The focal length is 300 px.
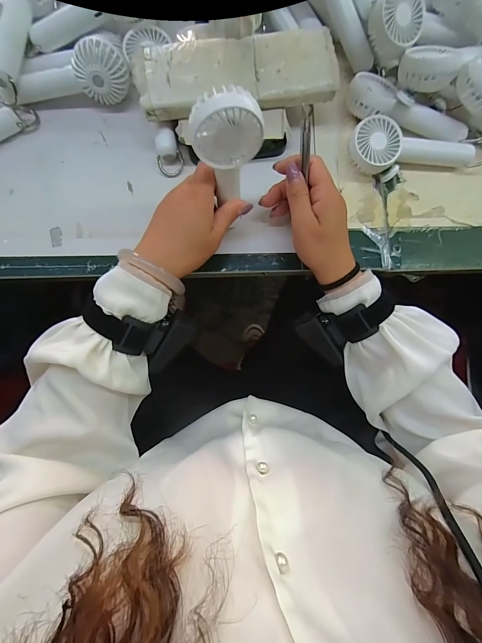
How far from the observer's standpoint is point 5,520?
0.677 ft

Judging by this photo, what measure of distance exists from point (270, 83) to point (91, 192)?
0.235 metres

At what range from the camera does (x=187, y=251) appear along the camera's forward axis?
272 mm

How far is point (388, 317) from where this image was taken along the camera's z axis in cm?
31.0

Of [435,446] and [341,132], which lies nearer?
[435,446]

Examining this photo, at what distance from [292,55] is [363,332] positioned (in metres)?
0.308

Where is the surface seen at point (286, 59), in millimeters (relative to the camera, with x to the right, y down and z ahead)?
(49, -284, 326)

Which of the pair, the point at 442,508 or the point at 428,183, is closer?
the point at 442,508

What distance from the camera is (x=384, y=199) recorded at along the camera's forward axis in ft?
1.198

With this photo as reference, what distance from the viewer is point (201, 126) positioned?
0.222 metres

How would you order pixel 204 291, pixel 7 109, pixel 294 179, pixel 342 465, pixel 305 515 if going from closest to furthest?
pixel 305 515
pixel 342 465
pixel 294 179
pixel 7 109
pixel 204 291

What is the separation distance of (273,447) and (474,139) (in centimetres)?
42.0

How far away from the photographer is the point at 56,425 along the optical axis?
0.834 ft

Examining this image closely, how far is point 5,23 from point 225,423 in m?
0.495

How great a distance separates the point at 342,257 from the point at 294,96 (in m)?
0.185

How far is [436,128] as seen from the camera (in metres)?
0.366

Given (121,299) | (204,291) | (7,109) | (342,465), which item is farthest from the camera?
(204,291)

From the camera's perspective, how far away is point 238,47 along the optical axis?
0.328 m

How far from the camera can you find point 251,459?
261 mm

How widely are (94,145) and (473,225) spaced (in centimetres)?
46.9

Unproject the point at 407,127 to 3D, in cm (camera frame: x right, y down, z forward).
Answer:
(20.7, -24.1, 37.4)

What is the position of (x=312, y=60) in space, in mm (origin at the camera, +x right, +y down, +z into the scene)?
(77, -281, 324)
